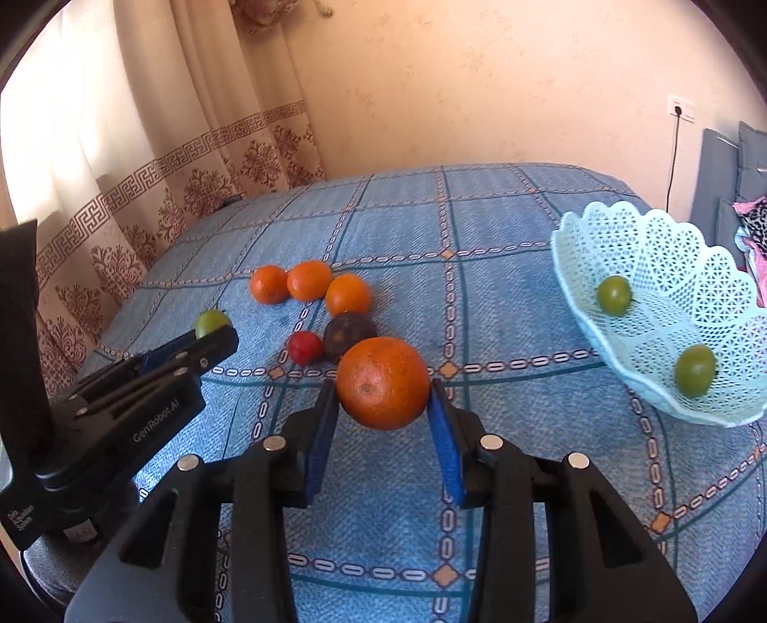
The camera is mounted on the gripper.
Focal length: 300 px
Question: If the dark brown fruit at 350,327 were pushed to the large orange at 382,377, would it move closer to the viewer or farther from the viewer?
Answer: Closer

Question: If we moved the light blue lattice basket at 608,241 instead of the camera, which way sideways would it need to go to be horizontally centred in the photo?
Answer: Left

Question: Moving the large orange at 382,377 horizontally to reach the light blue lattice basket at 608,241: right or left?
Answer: Right

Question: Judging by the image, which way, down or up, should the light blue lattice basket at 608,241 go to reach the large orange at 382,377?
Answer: Down

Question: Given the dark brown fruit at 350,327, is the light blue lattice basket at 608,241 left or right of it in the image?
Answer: Right

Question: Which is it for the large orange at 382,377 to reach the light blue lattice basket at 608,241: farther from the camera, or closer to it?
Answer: Farther

